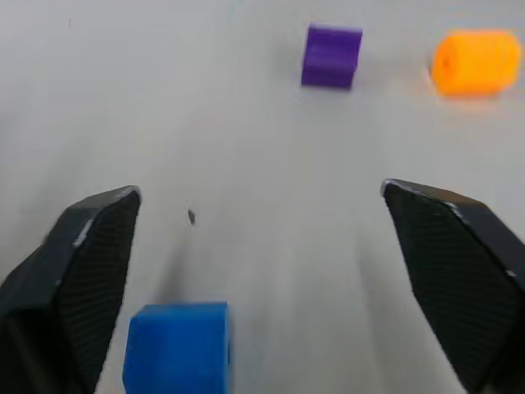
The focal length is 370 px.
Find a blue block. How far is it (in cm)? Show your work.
Location: (178, 352)
Edge pixels: (126, 347), (231, 347)
Size in pixels = 231 − 126 = 105 px
Actual size ≈ 3.1 cm
Depth = focal length × actual size / size in pixels = 370 × 3.1 / 105 = 10.9 cm
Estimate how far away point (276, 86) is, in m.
0.217
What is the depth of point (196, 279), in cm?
13.9
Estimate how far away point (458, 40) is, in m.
0.190
